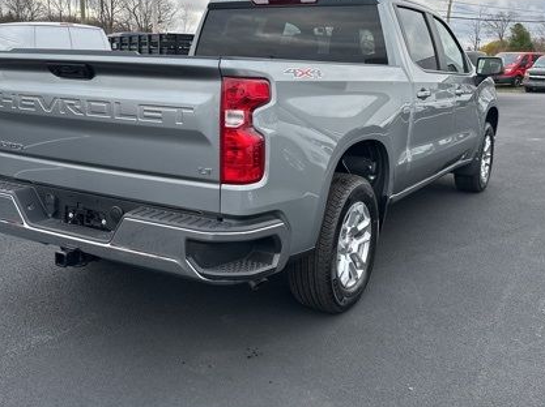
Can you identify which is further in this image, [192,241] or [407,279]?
[407,279]

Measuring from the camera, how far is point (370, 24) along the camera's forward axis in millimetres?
4553

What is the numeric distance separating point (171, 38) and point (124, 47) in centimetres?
325

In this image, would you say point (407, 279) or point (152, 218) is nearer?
point (152, 218)

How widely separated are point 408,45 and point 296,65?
75.4 inches

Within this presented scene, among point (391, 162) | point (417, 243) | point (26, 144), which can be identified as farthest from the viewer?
point (417, 243)

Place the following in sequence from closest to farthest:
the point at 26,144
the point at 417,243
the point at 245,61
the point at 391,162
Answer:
the point at 245,61 → the point at 26,144 → the point at 391,162 → the point at 417,243

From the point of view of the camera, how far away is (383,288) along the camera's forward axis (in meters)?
4.44

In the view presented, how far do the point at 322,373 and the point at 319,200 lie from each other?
902mm

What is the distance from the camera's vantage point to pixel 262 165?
115 inches

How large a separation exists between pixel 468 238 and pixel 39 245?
12.1 feet

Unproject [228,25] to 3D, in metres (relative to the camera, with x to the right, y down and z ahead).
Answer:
(-0.36, -1.45, 5.03)

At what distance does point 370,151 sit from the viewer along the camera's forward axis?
4291 mm

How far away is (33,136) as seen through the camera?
3487mm

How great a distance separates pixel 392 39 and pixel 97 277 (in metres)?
2.74

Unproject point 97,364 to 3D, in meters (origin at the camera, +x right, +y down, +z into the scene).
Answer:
(-0.92, 0.85, 3.35)

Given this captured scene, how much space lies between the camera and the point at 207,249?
9.59 feet

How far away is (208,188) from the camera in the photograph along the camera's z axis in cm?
291

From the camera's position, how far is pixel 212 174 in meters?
2.88

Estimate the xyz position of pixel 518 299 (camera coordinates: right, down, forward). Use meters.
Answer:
(1.66, 0.65, 4.29)

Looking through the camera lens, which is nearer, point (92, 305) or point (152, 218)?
point (152, 218)

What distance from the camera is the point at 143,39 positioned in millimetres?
11829

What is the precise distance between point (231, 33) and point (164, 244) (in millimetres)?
2596
